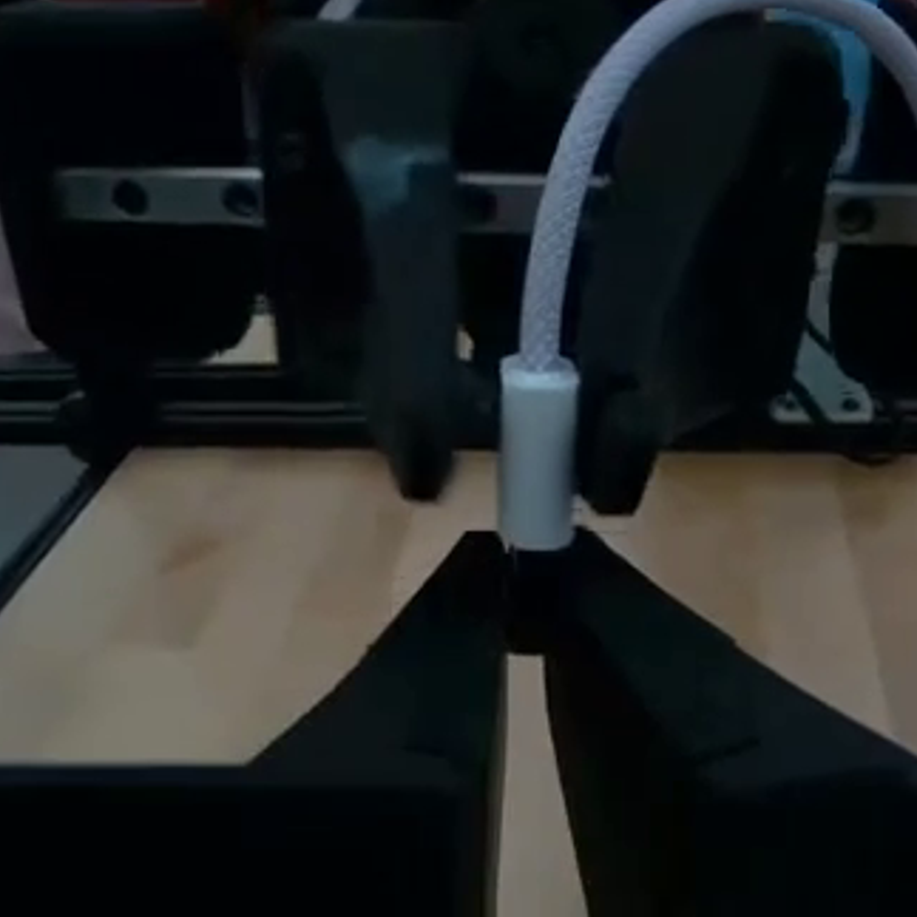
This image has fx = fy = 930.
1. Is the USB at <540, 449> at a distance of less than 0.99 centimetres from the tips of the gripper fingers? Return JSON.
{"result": false}
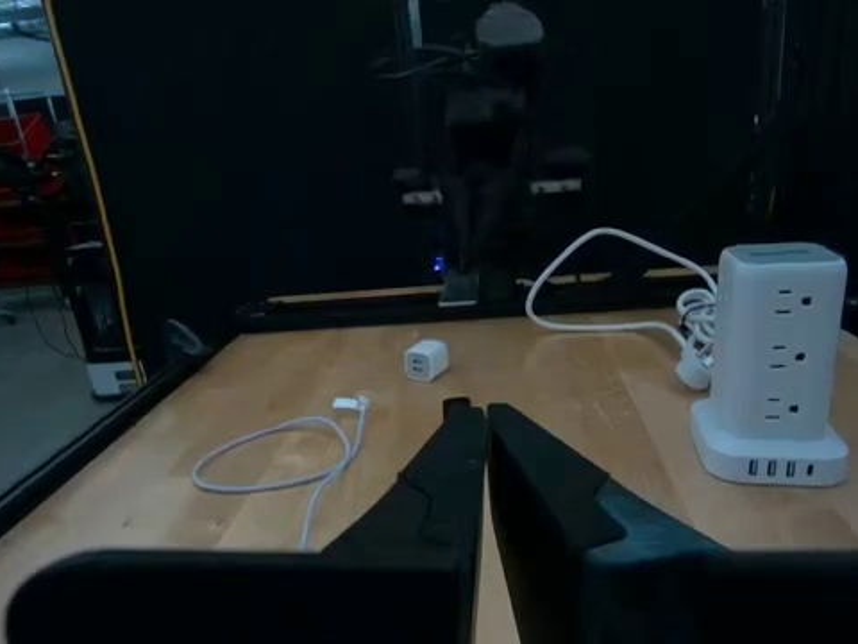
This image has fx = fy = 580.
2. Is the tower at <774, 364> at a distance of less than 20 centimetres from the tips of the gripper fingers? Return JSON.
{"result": false}
